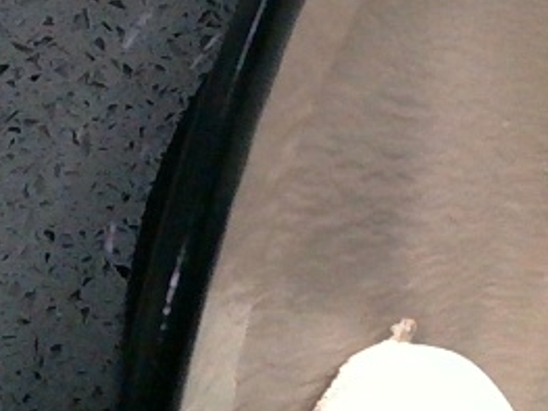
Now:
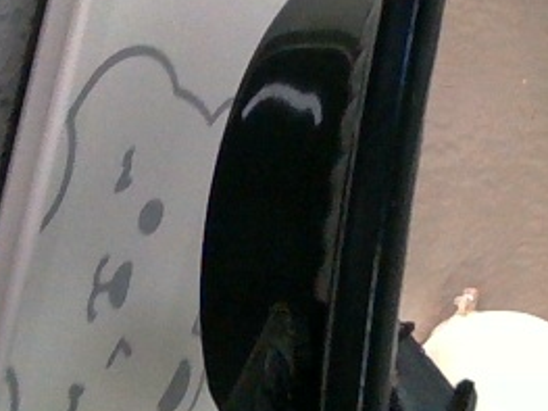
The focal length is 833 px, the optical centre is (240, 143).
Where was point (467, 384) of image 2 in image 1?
moved
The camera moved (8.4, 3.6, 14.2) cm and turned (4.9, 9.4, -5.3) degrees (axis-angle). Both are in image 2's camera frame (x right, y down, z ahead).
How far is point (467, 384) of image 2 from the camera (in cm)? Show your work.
Same point in image 1: it moved, so can't triangulate
Depth by eye ≈ 7.8 cm
